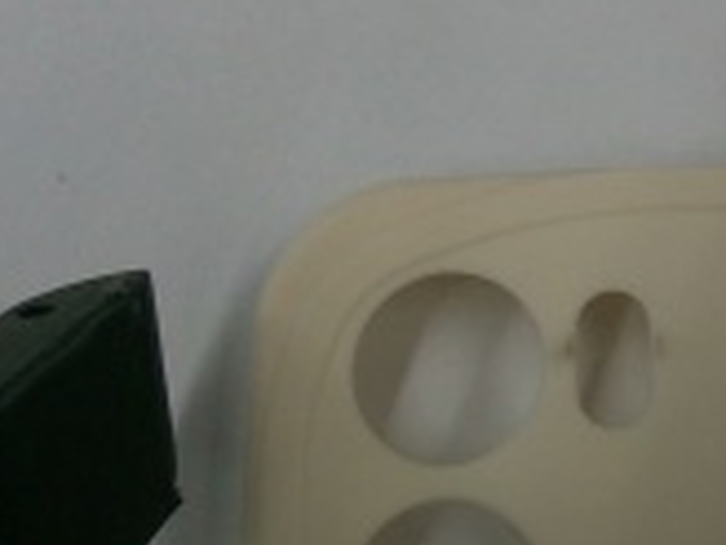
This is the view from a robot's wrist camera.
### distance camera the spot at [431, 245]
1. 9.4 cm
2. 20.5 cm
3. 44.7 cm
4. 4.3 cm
1. 9.4 cm

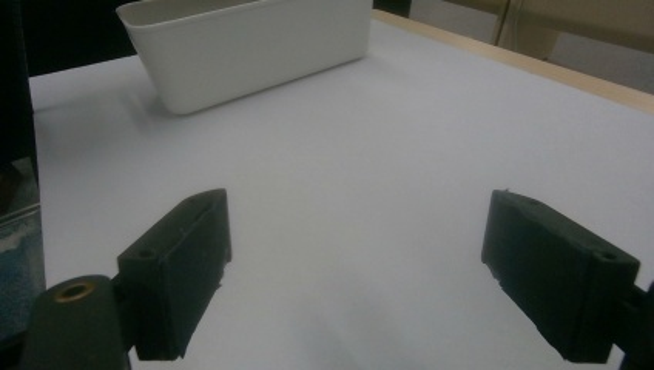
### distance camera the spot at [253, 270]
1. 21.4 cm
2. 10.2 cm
1. 21.4 cm

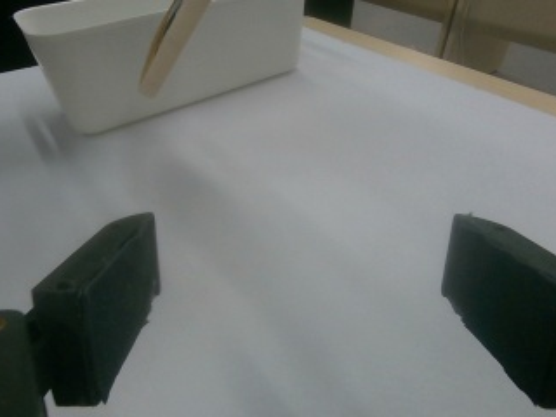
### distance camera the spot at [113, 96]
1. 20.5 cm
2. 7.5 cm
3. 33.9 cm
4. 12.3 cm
3. 33.9 cm

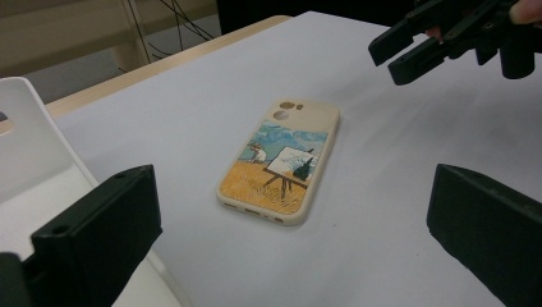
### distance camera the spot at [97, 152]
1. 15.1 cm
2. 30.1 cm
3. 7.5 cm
2. 30.1 cm

